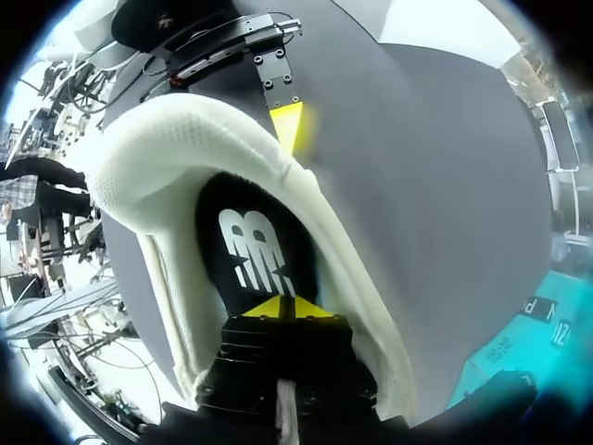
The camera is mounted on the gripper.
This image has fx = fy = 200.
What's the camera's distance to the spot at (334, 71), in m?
The depth is 0.130 metres.
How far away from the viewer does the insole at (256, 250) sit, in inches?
About 4.0 inches.
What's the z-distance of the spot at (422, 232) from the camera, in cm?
Estimated at 12.9 centimetres.
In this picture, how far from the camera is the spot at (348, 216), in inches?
Maybe 5.3 inches.
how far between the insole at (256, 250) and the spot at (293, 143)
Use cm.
The distance is about 6.5 centimetres.
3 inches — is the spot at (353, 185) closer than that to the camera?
no
